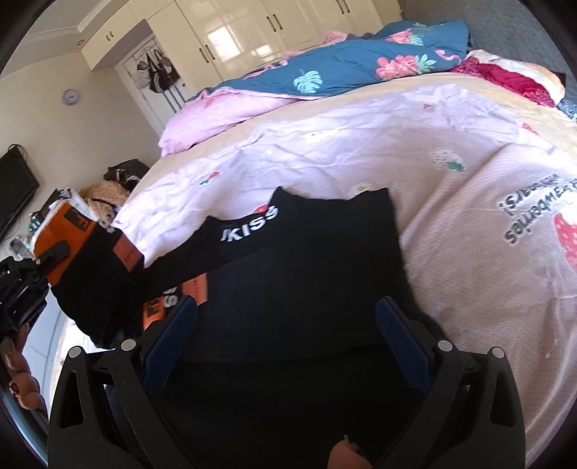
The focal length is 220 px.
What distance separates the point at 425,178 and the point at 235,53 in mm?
2536

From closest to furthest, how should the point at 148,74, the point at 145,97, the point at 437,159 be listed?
the point at 437,159 → the point at 148,74 → the point at 145,97

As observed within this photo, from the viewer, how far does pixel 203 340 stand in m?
0.209

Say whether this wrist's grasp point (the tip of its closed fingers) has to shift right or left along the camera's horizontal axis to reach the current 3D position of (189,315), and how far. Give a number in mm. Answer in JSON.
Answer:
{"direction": "left", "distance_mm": 50}

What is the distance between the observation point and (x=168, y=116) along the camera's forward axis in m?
2.635

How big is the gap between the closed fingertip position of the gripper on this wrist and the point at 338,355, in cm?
7.0

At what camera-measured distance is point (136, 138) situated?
228.7 cm

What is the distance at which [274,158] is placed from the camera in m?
0.442

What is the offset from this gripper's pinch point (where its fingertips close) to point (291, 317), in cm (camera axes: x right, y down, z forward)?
(0.3, 3.6, 6.1)

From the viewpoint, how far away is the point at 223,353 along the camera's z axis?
19.0 cm

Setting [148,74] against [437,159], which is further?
[148,74]

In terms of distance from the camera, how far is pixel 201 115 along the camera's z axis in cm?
93.5

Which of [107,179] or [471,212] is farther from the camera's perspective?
[107,179]

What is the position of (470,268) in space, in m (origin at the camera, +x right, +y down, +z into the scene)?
(0.171, 0.029, 0.152)

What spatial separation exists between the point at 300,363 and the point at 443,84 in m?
0.725

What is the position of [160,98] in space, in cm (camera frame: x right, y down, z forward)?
(-185.4, -203.6, 237.9)

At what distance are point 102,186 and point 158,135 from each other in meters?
1.893

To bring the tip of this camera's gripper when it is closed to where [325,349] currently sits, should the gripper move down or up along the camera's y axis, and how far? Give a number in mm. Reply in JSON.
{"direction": "down", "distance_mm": 53}

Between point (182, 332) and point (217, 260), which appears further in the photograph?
point (217, 260)

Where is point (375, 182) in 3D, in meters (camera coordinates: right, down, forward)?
(0.121, -0.075, 0.279)

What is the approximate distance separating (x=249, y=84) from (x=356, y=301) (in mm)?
1039

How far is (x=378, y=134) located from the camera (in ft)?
1.133

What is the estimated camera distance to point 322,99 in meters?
0.709

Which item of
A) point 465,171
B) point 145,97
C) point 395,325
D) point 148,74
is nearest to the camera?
point 395,325

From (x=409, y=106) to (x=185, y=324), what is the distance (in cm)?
56.1

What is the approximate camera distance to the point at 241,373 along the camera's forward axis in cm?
16.9

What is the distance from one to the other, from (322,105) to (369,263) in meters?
0.646
